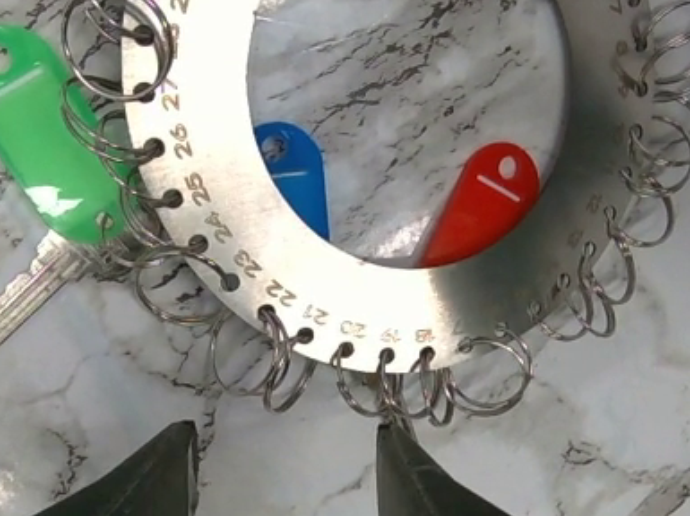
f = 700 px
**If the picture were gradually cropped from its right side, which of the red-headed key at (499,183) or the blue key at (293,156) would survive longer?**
the blue key

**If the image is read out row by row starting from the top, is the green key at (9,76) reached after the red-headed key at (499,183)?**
no

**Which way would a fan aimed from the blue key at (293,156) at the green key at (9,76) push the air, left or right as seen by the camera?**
left

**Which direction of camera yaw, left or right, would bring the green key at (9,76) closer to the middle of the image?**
left

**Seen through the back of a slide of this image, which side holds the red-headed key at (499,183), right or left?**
left

